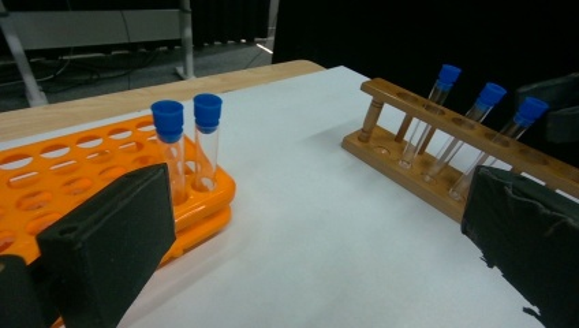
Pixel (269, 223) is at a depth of 0.256m.
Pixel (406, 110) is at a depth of 0.292m.
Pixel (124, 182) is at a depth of 0.072m.
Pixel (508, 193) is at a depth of 0.069m.
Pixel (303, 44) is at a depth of 1.472m.
